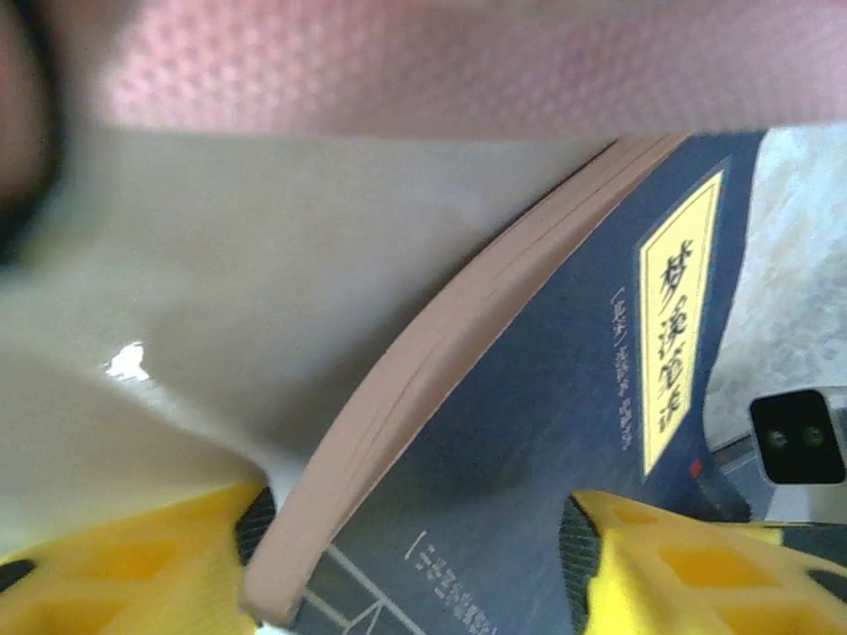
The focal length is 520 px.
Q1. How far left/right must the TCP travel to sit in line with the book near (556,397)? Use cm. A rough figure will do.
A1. 3 to the right

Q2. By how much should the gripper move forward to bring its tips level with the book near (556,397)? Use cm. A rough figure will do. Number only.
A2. 3

